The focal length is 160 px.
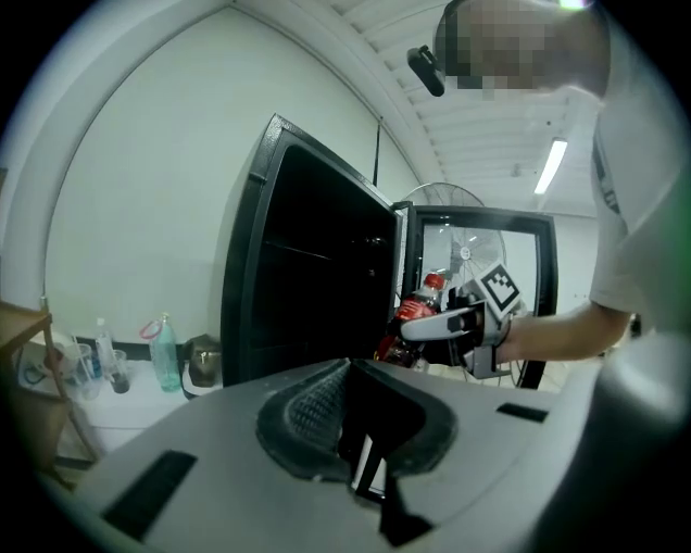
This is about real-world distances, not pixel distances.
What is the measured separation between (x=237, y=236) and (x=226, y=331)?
108 millimetres

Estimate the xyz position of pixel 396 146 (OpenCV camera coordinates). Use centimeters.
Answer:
(62.0, -161.1, 165.7)

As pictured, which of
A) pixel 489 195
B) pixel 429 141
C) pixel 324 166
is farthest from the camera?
pixel 489 195

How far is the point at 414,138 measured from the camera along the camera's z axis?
1586 millimetres

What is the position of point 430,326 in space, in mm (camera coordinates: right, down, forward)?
(101, 59, 177)

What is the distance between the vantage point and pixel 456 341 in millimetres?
204

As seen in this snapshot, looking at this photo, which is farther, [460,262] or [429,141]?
[429,141]

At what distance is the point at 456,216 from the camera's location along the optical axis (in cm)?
34.3

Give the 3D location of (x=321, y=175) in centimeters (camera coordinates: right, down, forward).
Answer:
(-4.3, -17.7, 25.8)

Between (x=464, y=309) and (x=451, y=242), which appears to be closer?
(x=464, y=309)

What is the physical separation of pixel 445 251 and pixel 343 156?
1.090m

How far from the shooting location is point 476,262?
0.345m

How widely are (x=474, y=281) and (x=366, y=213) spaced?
27.6 cm

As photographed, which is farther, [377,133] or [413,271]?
[377,133]

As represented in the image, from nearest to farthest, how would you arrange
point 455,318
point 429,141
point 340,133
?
point 455,318 < point 340,133 < point 429,141

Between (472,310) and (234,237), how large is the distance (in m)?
0.296

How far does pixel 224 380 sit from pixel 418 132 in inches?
104.36

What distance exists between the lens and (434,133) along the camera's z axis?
1607mm

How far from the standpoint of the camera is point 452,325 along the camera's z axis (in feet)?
0.561

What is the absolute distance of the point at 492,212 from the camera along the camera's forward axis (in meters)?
0.295

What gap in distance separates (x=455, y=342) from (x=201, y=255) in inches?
32.42

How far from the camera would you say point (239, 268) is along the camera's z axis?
6.48 inches

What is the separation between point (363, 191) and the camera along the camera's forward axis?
0.311 meters
